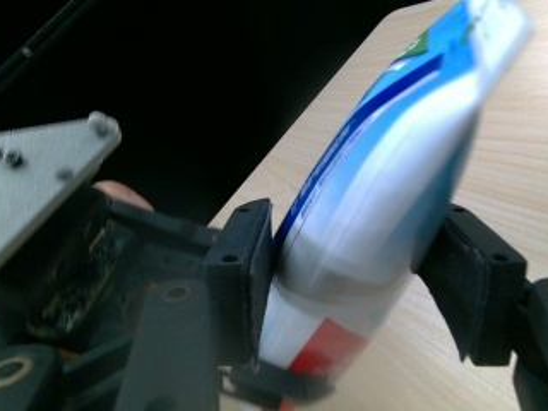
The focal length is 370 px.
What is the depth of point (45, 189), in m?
0.106
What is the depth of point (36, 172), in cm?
10.8
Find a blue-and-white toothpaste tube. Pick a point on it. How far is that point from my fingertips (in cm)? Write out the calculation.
Where the fingertips would meet: pixel (343, 226), depth ≈ 11.2 cm
Blue-and-white toothpaste tube: pixel (363, 218), depth ≈ 7.7 cm
Forward = object depth − fingertip depth = 7.7 − 11.2 = -3.5 cm
Right of the fingertips ≈ 0.1 cm
Down from the fingertips ≈ -0.4 cm
Total distance = √(forward² + right² + down²) = √((-3.5)² + 0.1² + (-0.4)²) = 3.5 cm
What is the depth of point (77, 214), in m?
0.140
